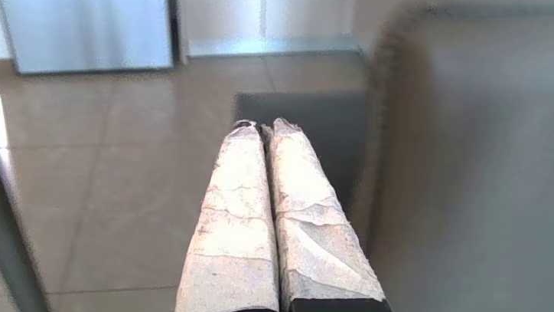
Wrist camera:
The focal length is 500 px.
Taking the surface at x=65, y=208 as the reference, the surface at x=320, y=60 is farther away by 3.0 ft.
Taking the surface at x=545, y=261 as the reference, the surface at x=268, y=77 is farther away by 6.1 ft.
Taking the surface at x=553, y=132 as the reference, the surface at x=69, y=241 is farther away by 3.4 ft.
The surface at x=553, y=132 lies at a distance from the surface at x=268, y=77 of about 6.3 ft.
